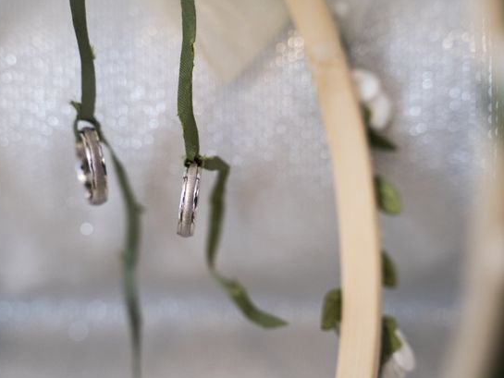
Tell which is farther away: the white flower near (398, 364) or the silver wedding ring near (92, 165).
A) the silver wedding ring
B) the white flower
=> B
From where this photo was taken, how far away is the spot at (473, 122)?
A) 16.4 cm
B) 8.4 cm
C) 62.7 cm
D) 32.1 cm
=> D
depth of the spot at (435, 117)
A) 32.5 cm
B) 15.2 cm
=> A
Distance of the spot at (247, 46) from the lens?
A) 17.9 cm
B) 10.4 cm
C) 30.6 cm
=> C
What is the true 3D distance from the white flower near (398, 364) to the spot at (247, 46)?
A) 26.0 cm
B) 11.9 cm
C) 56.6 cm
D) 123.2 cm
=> B
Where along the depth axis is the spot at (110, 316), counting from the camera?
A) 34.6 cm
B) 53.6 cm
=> A
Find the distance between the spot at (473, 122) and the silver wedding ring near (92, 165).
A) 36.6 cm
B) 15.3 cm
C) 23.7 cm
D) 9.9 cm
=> B
